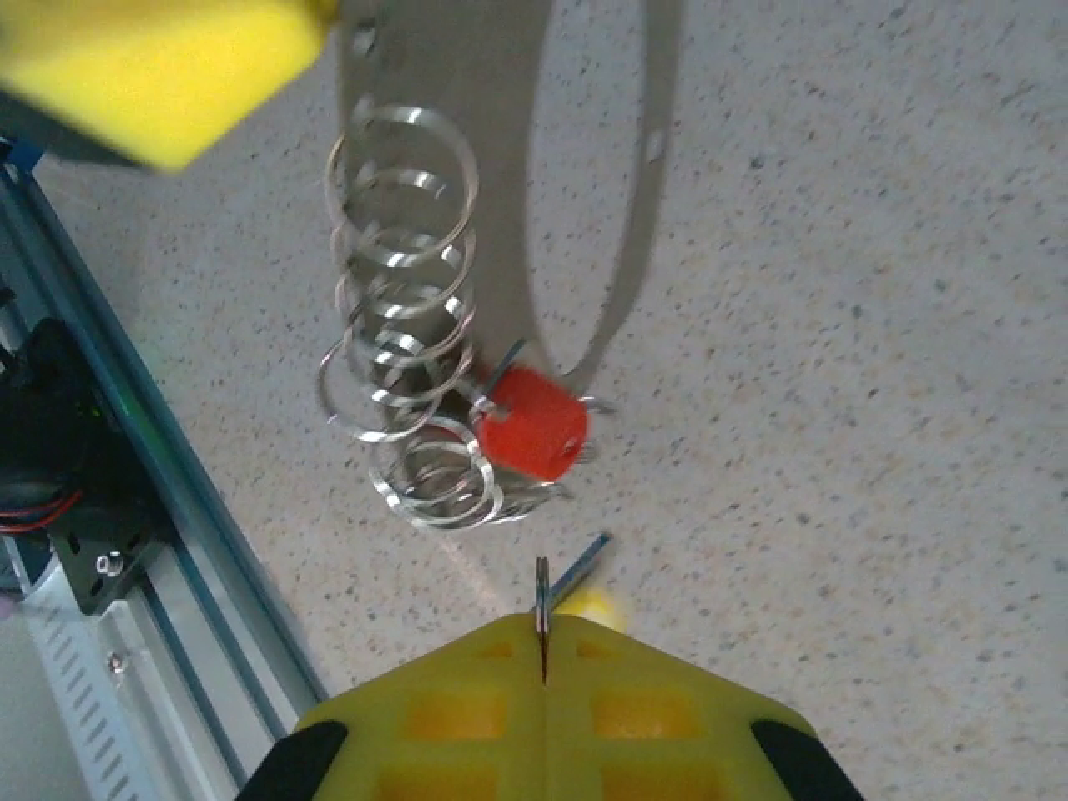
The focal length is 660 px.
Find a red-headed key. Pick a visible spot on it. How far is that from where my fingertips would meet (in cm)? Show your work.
Where the fingertips would meet: pixel (546, 649), depth ≈ 9.3 cm
Red-headed key: pixel (534, 421), depth ≈ 14.3 cm
Ahead = object depth - fingertip depth = 14.3 - 9.3 = 5.0 cm
Right of the fingertips ≈ -0.2 cm
Down from the fingertips ≈ -3.2 cm
Distance = sqrt(ahead^2 + right^2 + down^2) = sqrt(5.0^2 + (-0.2)^2 + (-3.2)^2) = 5.9 cm
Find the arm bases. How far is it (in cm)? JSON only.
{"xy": [159, 551], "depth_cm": 34.6}
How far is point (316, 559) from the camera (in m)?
0.30
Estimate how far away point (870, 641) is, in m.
0.20
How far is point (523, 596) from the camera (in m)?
0.26
